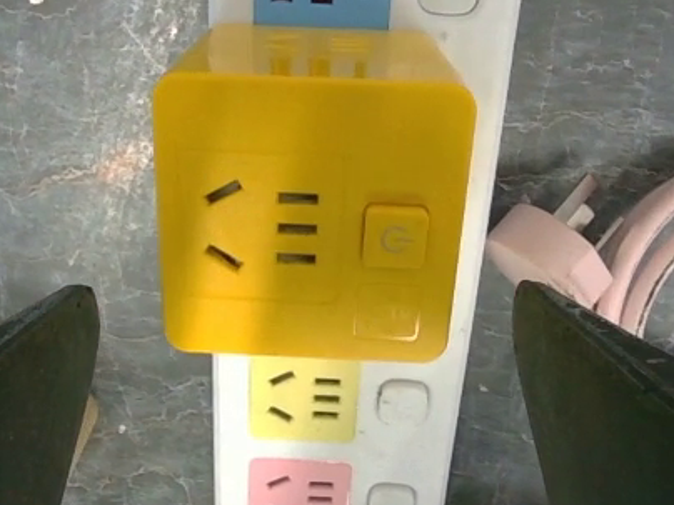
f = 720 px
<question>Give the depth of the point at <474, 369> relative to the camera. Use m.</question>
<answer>0.260 metres</answer>
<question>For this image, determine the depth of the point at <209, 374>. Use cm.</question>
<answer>26.0 centimetres</answer>
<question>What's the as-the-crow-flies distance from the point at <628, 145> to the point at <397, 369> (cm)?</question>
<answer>9.9 centimetres</answer>
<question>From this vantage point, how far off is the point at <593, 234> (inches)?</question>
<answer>9.3 inches</answer>
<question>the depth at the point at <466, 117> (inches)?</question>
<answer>5.0 inches</answer>
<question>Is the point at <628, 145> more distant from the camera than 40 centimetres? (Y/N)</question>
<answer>N</answer>
